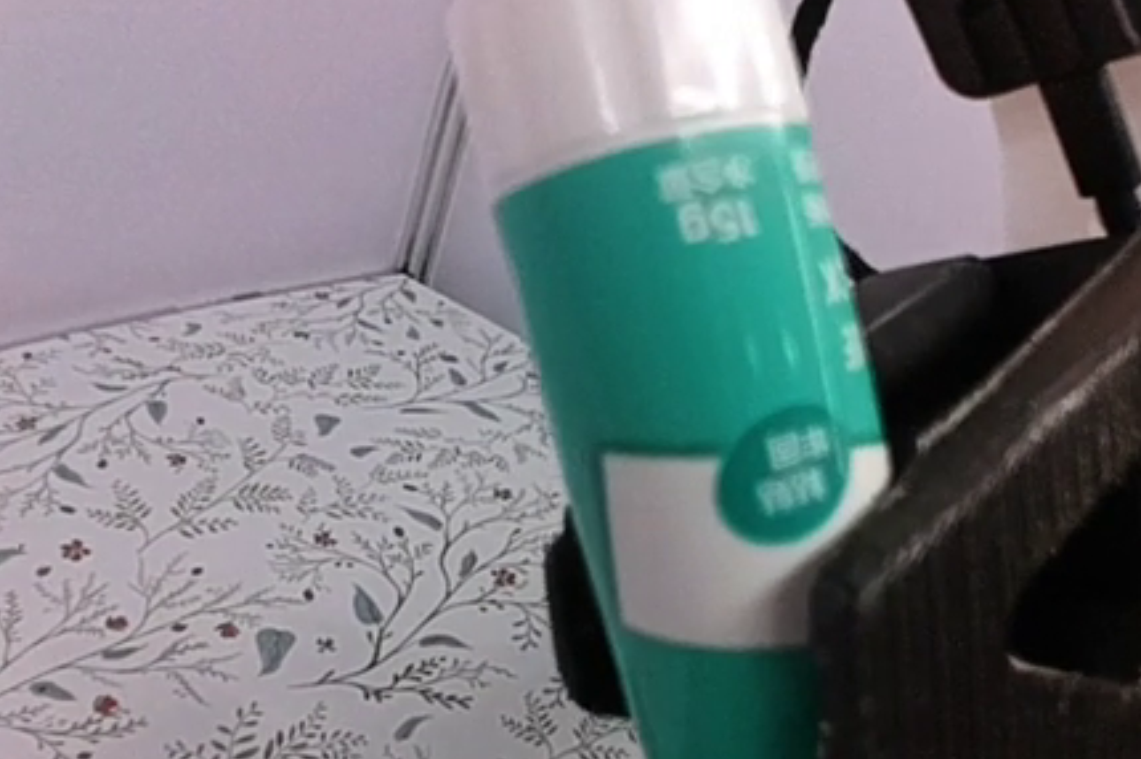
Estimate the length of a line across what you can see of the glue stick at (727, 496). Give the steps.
Real size ~ 2.1 cm
Edges: (582, 535), (887, 454)
Size in pixels = sqrt((887 - 582)**2 + (535 - 454)**2) = 316 px
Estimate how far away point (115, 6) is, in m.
0.485
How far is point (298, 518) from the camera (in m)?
0.492
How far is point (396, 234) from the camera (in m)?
0.889
